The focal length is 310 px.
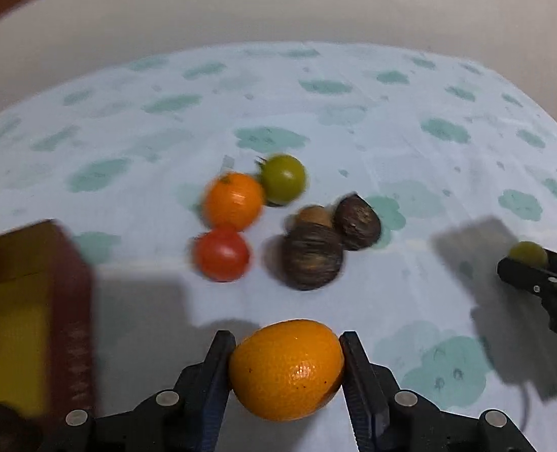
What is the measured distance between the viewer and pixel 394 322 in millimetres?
170

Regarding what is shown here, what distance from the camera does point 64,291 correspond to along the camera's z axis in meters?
0.137

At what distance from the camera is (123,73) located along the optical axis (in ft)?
1.382

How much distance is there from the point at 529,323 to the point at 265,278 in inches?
7.69

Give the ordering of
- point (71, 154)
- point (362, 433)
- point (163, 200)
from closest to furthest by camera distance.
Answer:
point (362, 433) < point (163, 200) < point (71, 154)

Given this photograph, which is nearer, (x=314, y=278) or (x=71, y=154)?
(x=314, y=278)

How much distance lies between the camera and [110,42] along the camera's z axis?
571 millimetres

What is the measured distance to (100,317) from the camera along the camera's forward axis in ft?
0.551

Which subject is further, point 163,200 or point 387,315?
point 163,200

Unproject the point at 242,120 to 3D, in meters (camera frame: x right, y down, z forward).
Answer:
(-0.037, -0.108, 0.305)

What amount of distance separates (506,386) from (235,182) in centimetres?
22.0

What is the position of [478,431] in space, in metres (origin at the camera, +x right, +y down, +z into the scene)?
(0.052, 0.052, 0.055)

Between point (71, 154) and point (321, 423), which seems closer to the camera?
point (321, 423)

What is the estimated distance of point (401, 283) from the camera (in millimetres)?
188

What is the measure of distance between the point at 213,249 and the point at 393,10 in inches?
31.50

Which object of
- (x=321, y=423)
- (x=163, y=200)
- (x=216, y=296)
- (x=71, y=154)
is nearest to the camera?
(x=321, y=423)

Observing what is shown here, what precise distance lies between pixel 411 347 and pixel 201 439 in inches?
5.48

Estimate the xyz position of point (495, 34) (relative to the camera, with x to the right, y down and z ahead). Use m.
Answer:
(0.663, -0.625, 0.659)

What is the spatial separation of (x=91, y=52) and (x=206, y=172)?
63.7cm

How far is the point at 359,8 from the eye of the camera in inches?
24.34

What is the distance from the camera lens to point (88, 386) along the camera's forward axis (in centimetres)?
12.8

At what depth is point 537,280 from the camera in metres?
0.147

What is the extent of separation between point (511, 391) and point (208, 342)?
0.193 meters
